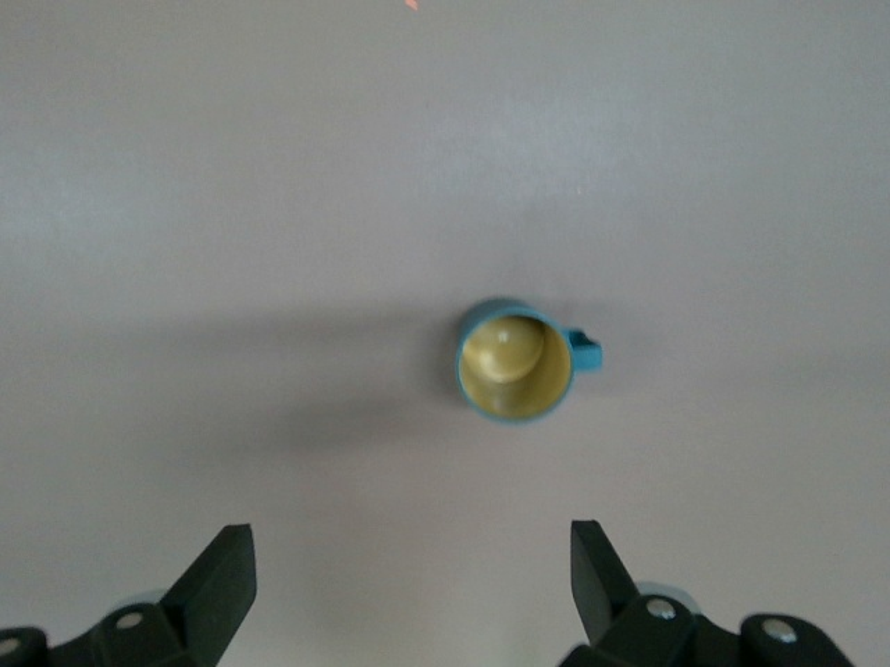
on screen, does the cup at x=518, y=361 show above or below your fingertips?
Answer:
Above.
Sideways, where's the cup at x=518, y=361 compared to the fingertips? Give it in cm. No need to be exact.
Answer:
Right 7 centimeters.
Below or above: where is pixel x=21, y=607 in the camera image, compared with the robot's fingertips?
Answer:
Below.
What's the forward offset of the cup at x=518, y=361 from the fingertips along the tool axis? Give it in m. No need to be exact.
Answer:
0.30 meters.
